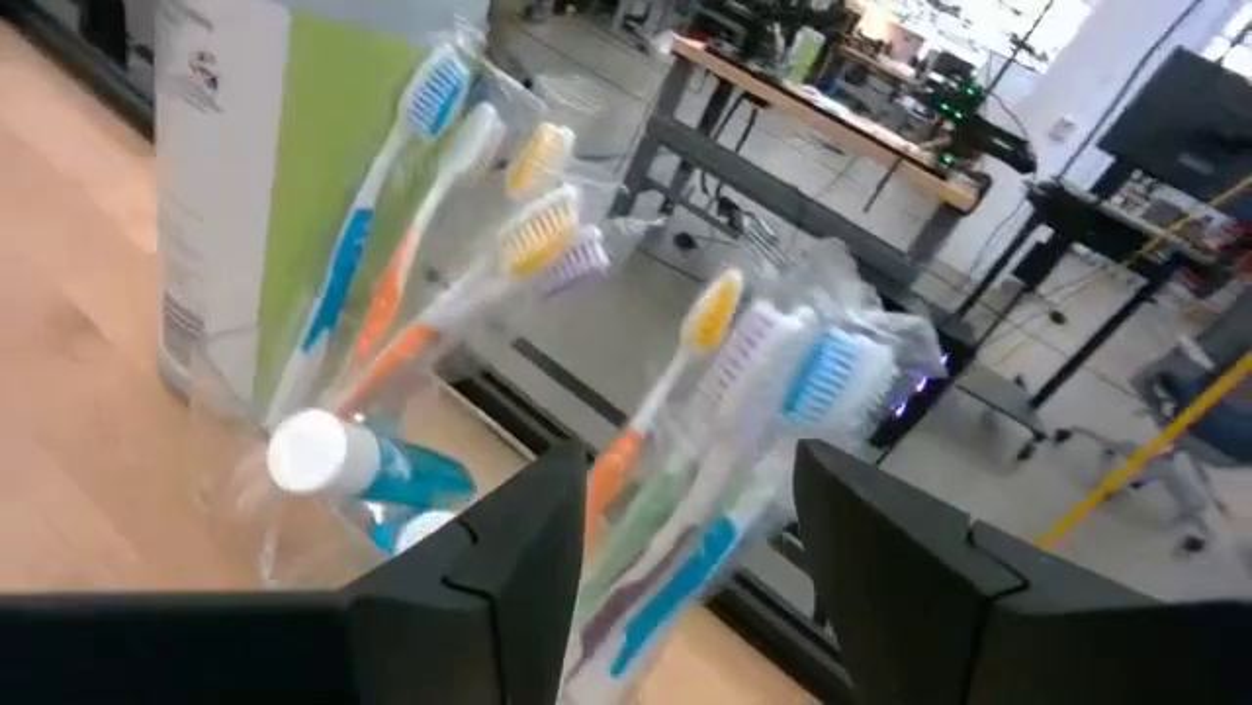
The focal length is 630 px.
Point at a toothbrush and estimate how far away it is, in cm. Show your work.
Pixel: (466, 157)
Edges: (356, 340), (496, 111)
Span in the image = sqrt((496 - 356)**2 + (340 - 111)**2) = 268 px
Real span ~ 10.0 cm
Depth = focal length * real span / span in the image = 630 * 10.0 / 268 = 23.5 cm
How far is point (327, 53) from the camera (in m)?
0.198
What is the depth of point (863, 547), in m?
0.081
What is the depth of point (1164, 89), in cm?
213.6
